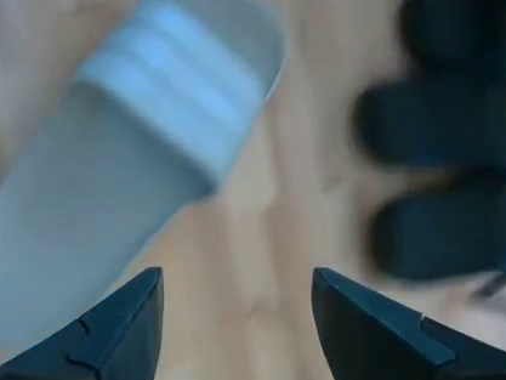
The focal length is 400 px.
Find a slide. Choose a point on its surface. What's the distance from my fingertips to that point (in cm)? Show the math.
Where the fingertips would meet: at (249, 285), depth ≈ 10.9 cm
Slide: at (115, 158), depth ≈ 25.1 cm
Ahead = object depth - fingertip depth = 25.1 - 10.9 = 14.2 cm
Right of the fingertips ≈ -7.1 cm
Down from the fingertips ≈ -5.6 cm
Distance = √(ahead² + right² + down²) = √(14.2² + (-7.1)² + (-5.6)²) = 16.8 cm
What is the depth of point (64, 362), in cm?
6.0
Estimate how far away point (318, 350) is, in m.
0.32
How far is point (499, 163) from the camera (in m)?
0.34
